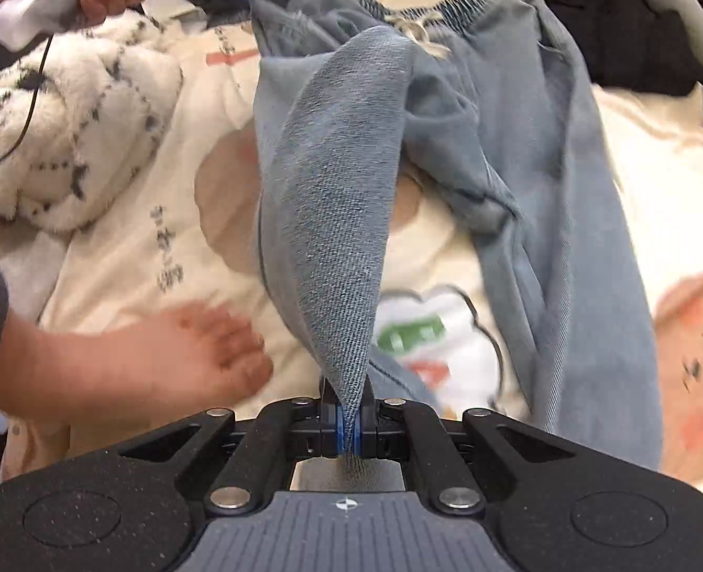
Based on this photo, what's the distance between the spot at pixel (482,373) and the spot at pixel (461,223)? In millimetres, please.
Answer: 120 millimetres.
Next: the spot at pixel (461,223) or the spot at pixel (482,373), which is closer to the camera?
Answer: The spot at pixel (482,373).
What's the distance from my viewpoint to the spot at pixel (611,568)? In millimetres, please.
Answer: 34 millimetres.
The spot at pixel (226,72) and the spot at pixel (567,320): which is further from the camera?
Answer: The spot at pixel (226,72).
For the spot at pixel (491,71) and the spot at pixel (428,436), whose distance to the camera is larger?
Answer: The spot at pixel (491,71).
How distant is the spot at pixel (611,568) from the spot at pixel (428,436)? In millimetres, please.
Answer: 50 millimetres.
Measure how far the spot at pixel (491,71) and the spot at pixel (567,320) are from each other. In millimetres, please.
Answer: 270 millimetres.
